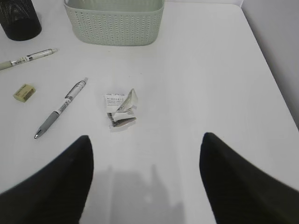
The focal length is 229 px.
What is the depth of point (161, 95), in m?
0.439
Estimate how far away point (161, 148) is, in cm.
37.2
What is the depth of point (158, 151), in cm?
36.7
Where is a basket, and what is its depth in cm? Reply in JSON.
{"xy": [114, 23], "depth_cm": 47.0}
